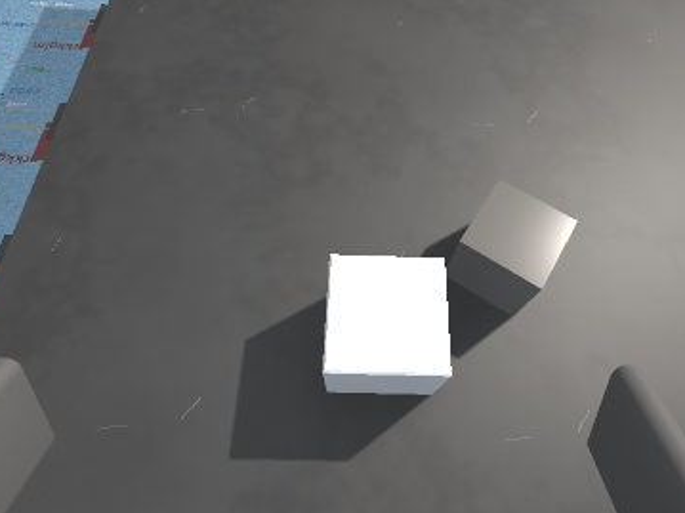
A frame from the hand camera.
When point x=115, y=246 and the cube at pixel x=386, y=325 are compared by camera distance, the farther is point x=115, y=246.
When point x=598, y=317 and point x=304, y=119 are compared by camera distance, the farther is point x=304, y=119.
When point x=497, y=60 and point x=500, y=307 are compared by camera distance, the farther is point x=497, y=60.
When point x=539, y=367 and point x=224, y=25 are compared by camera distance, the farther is point x=224, y=25.
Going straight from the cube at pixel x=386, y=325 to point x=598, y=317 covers 13.2cm.
